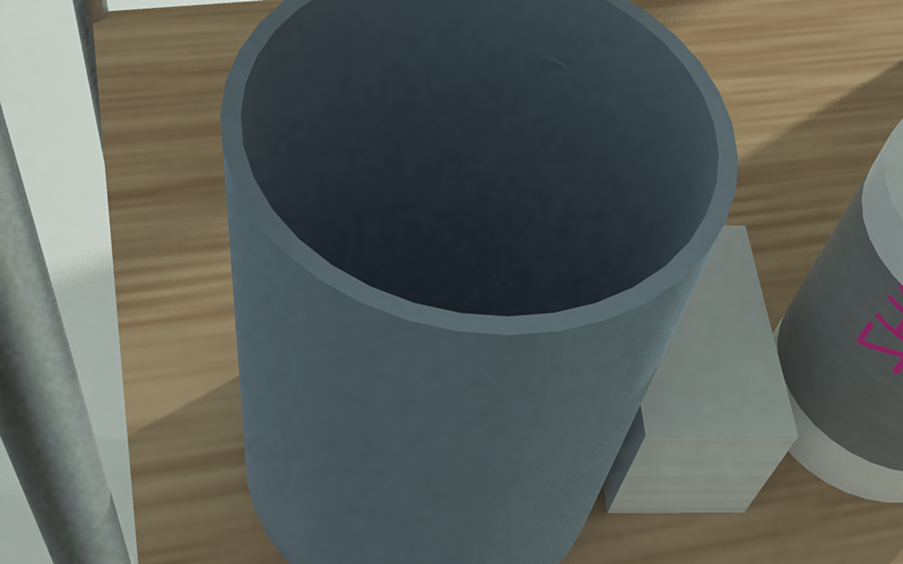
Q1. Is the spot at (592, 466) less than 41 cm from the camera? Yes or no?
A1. Yes

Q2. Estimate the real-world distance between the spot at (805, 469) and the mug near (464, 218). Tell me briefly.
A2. That's roughly 10.0 cm.

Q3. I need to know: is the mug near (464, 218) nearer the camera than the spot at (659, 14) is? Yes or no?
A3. Yes

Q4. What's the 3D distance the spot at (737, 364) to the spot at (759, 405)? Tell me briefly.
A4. Roughly 1.0 cm in a straight line.

